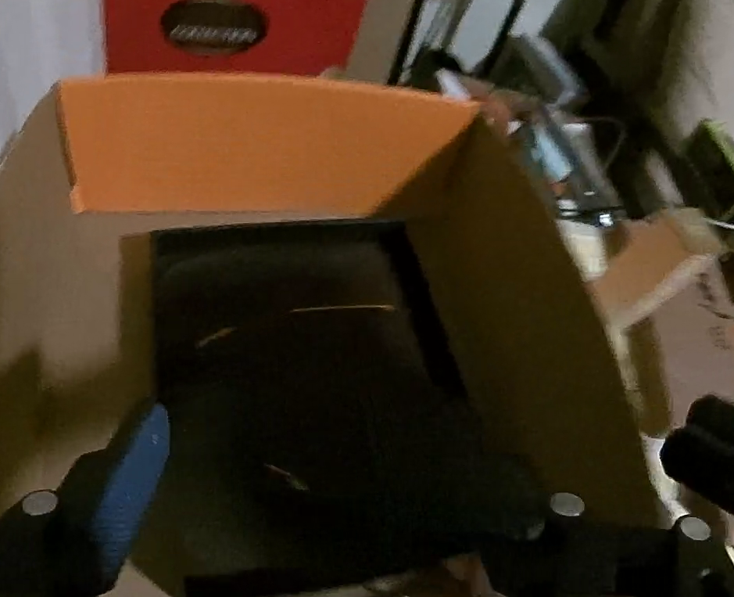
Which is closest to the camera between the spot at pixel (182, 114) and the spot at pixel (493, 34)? the spot at pixel (182, 114)
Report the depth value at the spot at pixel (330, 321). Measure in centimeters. 24.3 centimeters
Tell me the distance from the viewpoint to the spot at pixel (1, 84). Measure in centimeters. 20.2 centimeters
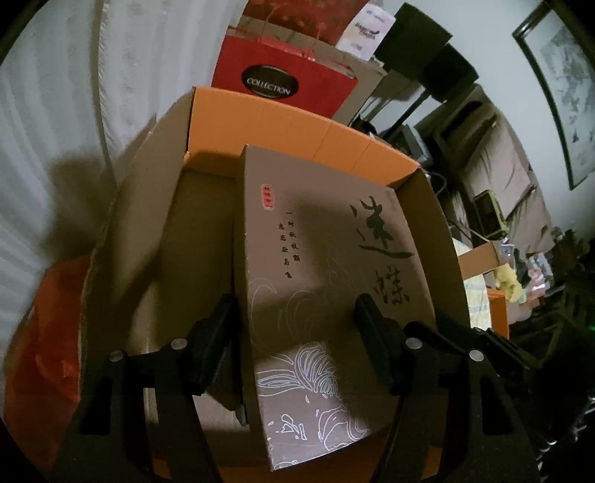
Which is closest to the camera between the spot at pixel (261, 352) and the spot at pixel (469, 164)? the spot at pixel (261, 352)
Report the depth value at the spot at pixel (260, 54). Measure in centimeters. 32.0 centimeters
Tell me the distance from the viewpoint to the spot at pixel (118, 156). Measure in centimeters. 15.6 centimeters
